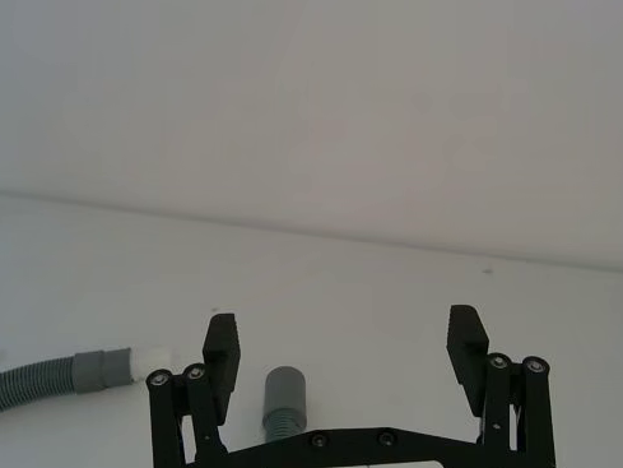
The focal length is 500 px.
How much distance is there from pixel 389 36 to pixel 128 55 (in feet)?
0.864

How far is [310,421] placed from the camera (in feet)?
1.153

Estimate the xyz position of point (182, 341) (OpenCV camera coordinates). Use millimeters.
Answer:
(-104, 87, 410)

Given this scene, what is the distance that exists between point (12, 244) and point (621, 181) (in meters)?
0.612

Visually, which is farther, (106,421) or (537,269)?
(537,269)

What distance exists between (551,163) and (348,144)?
7.86 inches

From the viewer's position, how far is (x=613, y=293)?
0.480m

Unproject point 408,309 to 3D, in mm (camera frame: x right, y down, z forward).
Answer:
(89, 69, 458)

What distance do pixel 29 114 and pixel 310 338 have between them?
1.348 feet

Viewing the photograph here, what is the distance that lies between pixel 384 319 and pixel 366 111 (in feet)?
0.658

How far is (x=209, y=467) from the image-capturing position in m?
0.113

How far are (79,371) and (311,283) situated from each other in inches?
8.40

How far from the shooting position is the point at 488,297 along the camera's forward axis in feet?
1.546

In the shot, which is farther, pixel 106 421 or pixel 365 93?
pixel 365 93

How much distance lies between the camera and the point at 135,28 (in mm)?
490

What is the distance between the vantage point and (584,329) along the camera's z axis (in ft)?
1.434

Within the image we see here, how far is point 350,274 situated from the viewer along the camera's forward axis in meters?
0.497

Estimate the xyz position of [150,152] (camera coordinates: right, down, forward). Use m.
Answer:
(-0.179, -0.092, 0.562)

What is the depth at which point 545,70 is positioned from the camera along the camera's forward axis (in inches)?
17.10

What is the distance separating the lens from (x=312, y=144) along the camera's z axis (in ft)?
1.709

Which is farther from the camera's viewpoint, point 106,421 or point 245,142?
point 245,142
